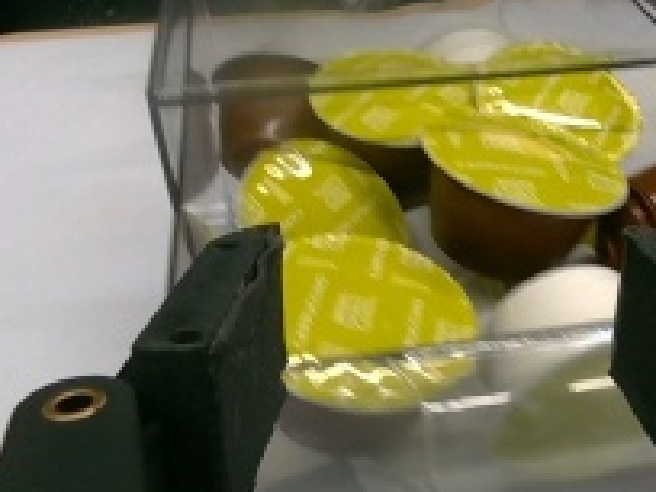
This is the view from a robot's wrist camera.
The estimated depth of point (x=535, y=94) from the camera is 0.27 m.
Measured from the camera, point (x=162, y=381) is 0.08 m away.
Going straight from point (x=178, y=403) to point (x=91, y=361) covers 0.24 m.
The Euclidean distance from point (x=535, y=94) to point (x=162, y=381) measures 0.23 m.
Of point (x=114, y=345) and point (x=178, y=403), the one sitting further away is point (x=114, y=345).
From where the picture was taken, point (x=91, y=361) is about 0.30 m away.
